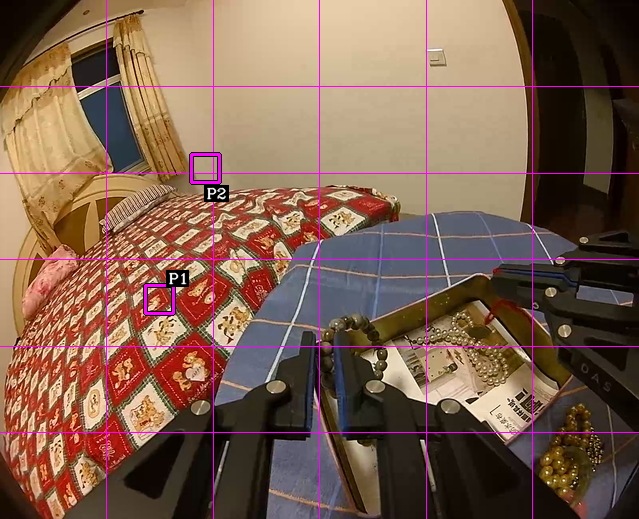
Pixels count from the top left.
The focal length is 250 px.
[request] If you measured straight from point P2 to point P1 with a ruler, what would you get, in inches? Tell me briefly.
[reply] The straight-line distance between point P2 and point P1 is 83.5 in.
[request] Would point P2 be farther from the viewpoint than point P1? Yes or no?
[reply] yes
